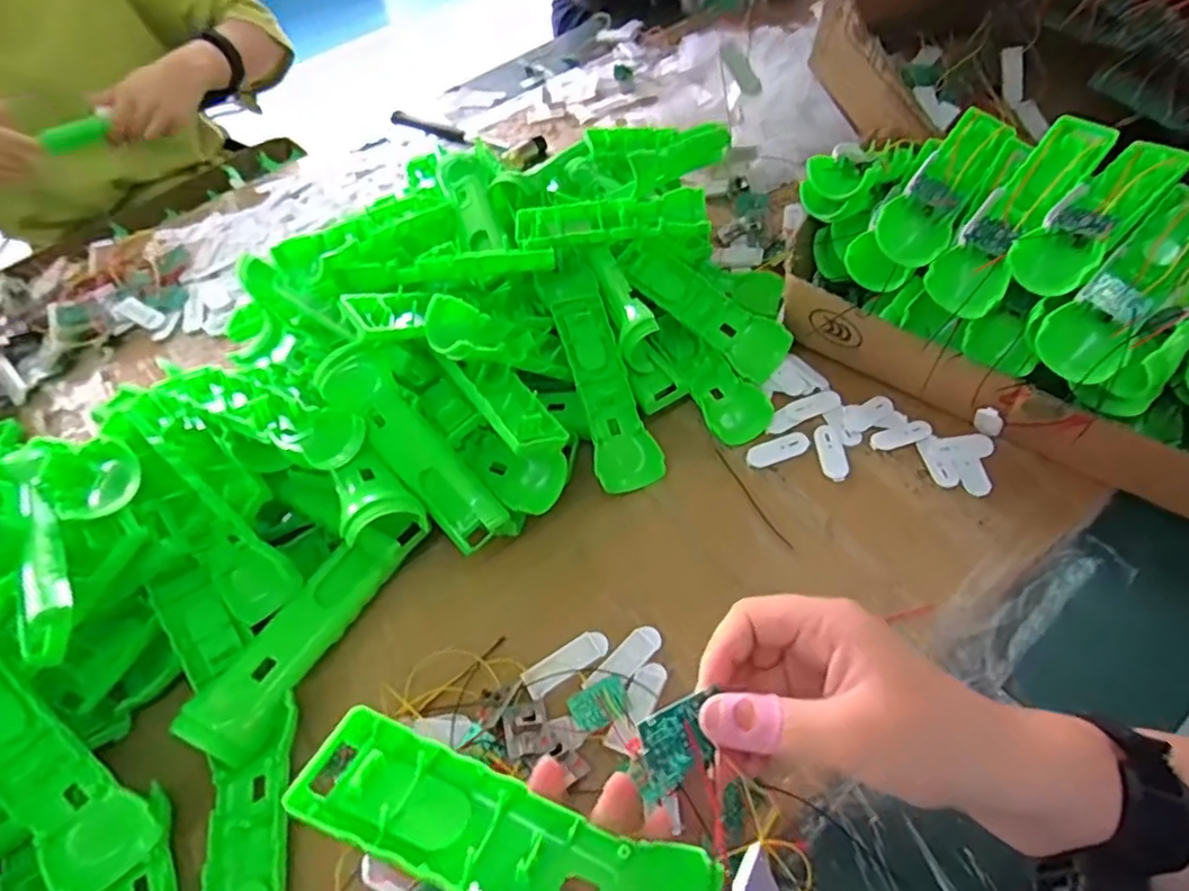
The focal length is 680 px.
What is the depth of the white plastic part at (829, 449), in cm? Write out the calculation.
Edge pixels: (823, 424), (839, 482)
True size ≈ 4.6 cm
Size in pixels = √((839 − 823)² + (482 − 424)²) = 60 px
Depth = focal length × true size ÷ size in pixels = 680 × 4.6 ÷ 60 = 52.1 cm
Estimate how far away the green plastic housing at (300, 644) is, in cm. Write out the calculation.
Edge pixels: (379, 524), (202, 751)
True size ≈ 19.2 cm
Size in pixels = √((379 − 202)² + (751 − 524)²) = 288 px
Depth = focal length × true size ÷ size in pixels = 680 × 19.2 ÷ 288 = 45.3 cm
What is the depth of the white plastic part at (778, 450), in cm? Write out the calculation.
Edge pixels: (746, 462), (809, 439)
True size ≈ 5.3 cm
Size in pixels = √((809 − 746)² + (462 − 439)²) = 67 px
Depth = focal length × true size ÷ size in pixels = 680 × 5.3 ÷ 67 = 53.8 cm
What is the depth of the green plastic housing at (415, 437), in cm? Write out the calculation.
Edge pixels: (336, 349), (507, 536)
True size ≈ 17.6 cm
Size in pixels = √((507 − 336)² + (536 − 349)²) = 253 px
Depth = focal length × true size ÷ size in pixels = 680 × 17.6 ÷ 253 = 47.3 cm
